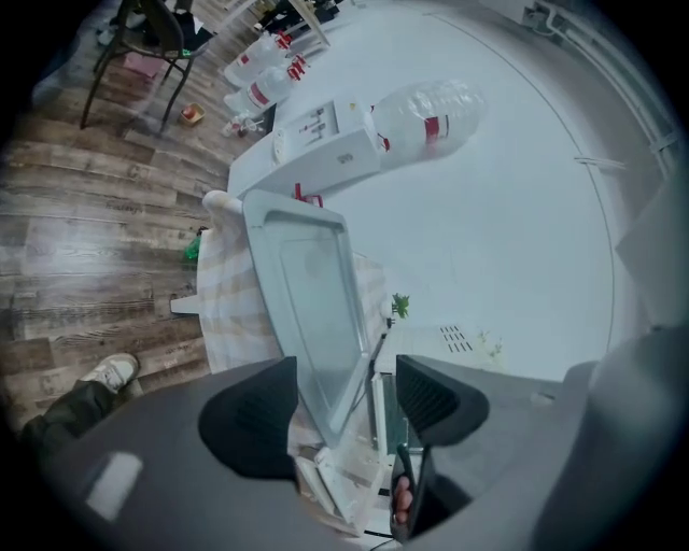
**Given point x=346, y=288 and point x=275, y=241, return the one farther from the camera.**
point x=346, y=288

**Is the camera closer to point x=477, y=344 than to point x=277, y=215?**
No

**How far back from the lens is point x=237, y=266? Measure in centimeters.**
21.3

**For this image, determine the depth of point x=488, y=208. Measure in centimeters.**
53.3

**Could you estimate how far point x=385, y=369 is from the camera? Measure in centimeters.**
31.5

